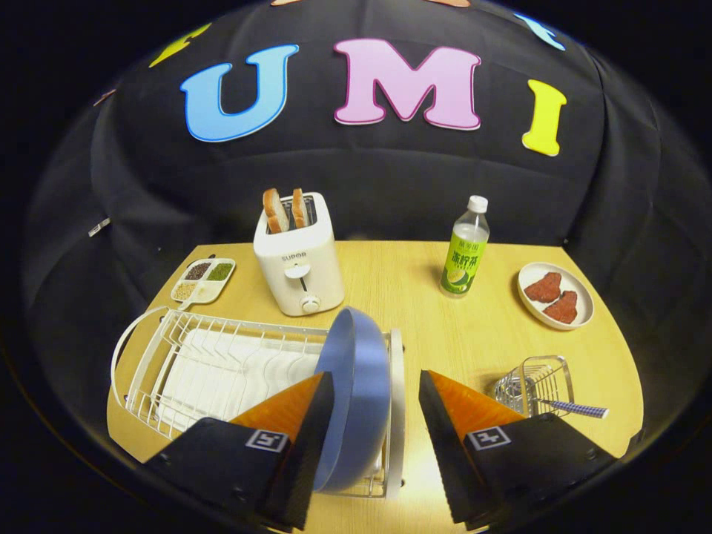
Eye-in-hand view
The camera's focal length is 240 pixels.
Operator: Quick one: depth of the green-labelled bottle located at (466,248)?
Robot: 35.4 cm.
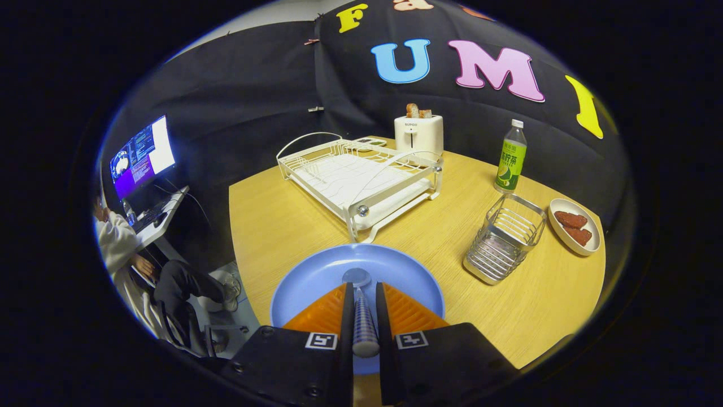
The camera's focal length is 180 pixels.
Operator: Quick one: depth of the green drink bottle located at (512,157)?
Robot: 31.5 cm.
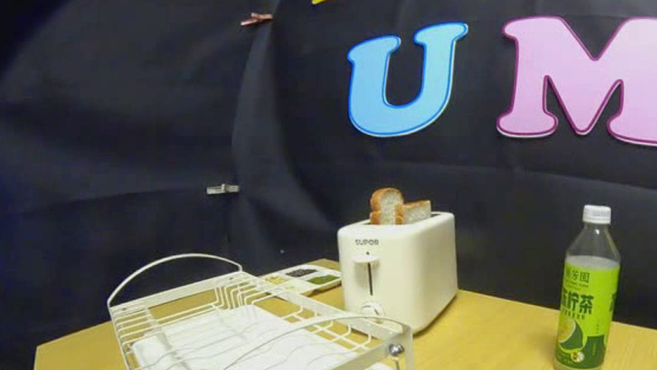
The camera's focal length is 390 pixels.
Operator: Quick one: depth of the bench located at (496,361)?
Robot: 37.6 cm.
